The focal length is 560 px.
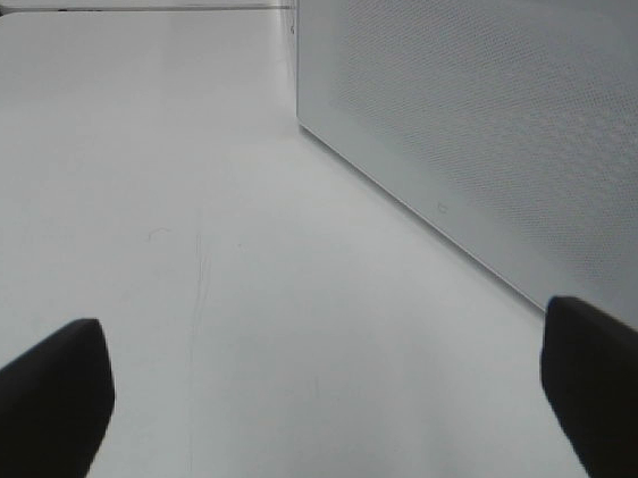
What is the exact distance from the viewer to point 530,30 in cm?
29.9

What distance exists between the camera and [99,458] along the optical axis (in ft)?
1.13

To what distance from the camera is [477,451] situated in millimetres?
354

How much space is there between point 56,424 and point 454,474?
296mm

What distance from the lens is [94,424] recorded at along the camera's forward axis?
115 mm

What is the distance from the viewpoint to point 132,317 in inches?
15.95

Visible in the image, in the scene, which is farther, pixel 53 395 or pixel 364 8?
pixel 364 8

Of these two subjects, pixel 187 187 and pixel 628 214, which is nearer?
pixel 628 214

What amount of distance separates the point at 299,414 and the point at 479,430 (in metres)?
0.12

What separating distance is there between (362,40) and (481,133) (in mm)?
114

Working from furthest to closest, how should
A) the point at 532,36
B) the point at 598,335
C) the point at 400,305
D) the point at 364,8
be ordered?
the point at 400,305
the point at 364,8
the point at 532,36
the point at 598,335

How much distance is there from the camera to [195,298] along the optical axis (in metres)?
0.42

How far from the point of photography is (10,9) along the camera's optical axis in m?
0.66

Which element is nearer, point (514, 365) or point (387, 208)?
point (514, 365)

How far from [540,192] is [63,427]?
0.32 meters

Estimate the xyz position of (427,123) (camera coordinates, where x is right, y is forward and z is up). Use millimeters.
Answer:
(78, 398, 83)

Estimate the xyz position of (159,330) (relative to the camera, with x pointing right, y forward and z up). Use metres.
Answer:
(-0.111, 0.399, -0.064)

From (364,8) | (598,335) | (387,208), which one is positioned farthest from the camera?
(387,208)

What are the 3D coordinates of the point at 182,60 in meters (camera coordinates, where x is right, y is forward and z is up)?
(-0.148, 0.604, 0.193)

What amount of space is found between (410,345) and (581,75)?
0.21m

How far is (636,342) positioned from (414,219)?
1.238 ft

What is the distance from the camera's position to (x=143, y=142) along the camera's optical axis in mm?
520

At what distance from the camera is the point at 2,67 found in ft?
1.92
